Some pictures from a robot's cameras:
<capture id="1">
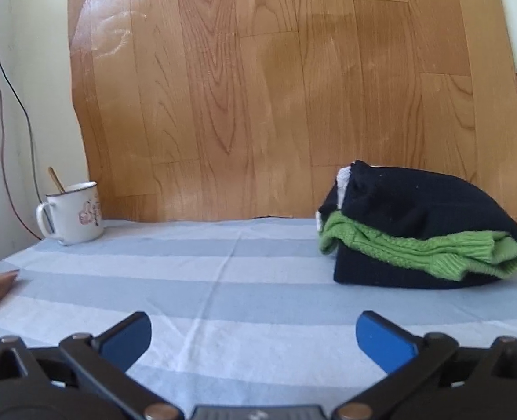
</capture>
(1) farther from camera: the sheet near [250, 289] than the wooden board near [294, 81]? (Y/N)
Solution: N
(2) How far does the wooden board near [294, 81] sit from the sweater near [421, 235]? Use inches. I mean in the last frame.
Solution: 12
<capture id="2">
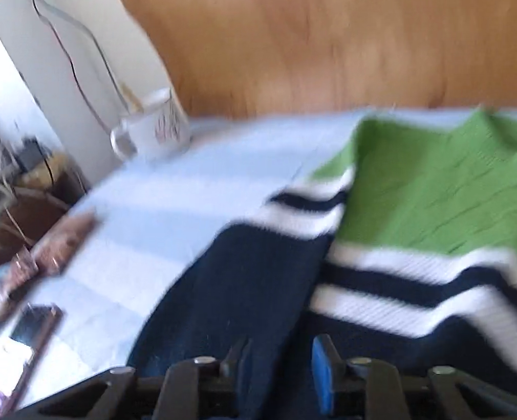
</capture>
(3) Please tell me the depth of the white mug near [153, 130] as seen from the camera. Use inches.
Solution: 19
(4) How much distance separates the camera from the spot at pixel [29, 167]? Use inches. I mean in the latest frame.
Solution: 25
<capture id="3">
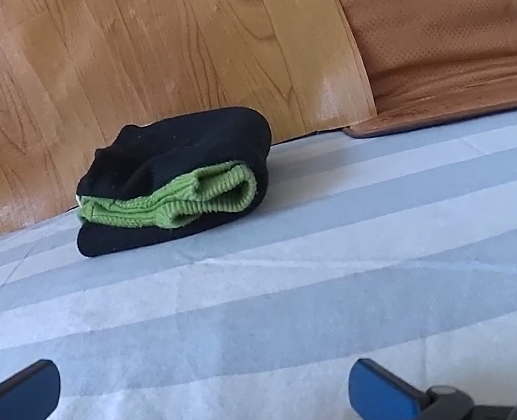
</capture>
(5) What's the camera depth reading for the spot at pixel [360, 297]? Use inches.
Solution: 9
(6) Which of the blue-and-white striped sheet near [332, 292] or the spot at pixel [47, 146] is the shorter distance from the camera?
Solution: blue-and-white striped sheet near [332, 292]
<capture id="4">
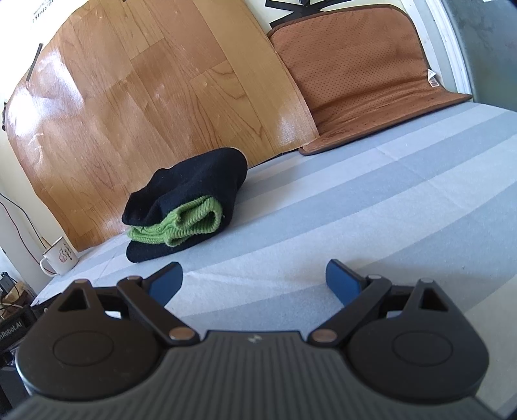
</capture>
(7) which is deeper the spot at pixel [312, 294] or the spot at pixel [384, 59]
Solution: spot at pixel [384, 59]
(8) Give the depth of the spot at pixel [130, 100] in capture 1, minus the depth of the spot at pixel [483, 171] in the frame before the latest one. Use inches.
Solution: 7
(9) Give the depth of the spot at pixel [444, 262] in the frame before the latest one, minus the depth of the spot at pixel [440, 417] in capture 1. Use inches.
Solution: 7
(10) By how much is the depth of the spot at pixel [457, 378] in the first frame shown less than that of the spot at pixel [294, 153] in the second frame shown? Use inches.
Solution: 9
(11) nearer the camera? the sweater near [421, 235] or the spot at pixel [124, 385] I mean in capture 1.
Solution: spot at pixel [124, 385]
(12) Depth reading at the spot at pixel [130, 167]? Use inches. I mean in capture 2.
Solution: 18
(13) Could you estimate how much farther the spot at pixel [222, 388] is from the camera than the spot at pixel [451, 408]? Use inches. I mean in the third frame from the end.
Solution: 1
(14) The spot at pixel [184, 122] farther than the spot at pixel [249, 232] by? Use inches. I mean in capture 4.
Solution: 8
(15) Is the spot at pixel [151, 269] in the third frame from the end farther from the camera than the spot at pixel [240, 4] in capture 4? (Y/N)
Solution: N
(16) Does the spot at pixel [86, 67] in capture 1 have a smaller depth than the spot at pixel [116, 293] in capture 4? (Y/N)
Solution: N
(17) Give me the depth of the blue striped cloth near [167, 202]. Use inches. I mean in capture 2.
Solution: 13
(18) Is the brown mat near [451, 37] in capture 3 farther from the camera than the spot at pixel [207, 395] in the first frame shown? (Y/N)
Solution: Y
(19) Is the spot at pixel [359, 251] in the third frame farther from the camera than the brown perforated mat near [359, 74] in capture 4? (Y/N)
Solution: N
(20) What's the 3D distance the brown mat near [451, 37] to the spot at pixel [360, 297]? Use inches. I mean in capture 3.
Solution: 18
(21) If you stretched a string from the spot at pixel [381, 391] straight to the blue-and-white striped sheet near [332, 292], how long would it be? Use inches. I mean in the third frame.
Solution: 5
